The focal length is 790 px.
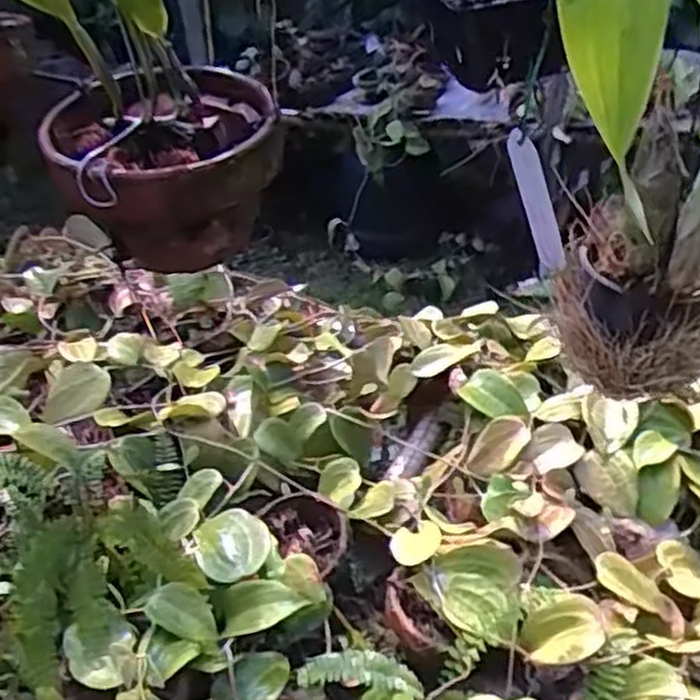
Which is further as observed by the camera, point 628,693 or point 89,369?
point 89,369

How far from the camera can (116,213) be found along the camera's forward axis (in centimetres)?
47.7

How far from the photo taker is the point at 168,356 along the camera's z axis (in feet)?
4.477

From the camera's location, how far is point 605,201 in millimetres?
454

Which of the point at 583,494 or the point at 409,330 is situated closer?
the point at 583,494

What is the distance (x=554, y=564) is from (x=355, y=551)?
0.889ft

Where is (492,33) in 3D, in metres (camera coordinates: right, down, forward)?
(0.067, -0.149, 0.370)

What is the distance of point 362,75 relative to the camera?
2.587m

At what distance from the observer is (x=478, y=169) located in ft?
8.616

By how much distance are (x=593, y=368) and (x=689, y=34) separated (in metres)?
0.183

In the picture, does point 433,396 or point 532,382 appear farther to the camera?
point 433,396

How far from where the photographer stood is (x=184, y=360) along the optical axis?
4.442ft

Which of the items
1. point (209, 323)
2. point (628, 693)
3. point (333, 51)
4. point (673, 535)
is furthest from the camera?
point (333, 51)

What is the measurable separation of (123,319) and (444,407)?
63.8 cm

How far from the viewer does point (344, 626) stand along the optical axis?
1.001 meters

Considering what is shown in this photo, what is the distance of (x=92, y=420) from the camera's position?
118.8 cm

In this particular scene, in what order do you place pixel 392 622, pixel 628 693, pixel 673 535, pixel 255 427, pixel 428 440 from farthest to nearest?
1. pixel 428 440
2. pixel 255 427
3. pixel 673 535
4. pixel 392 622
5. pixel 628 693

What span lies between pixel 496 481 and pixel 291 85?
6.533 feet

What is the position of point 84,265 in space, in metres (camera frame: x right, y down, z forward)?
(-0.528, -0.168, 1.566)

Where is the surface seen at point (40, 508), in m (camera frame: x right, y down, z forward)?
(-0.389, 0.199, 0.990)

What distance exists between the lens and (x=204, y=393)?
4.146 ft

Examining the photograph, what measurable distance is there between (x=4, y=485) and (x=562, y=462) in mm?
760

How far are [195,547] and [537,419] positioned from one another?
0.536 meters
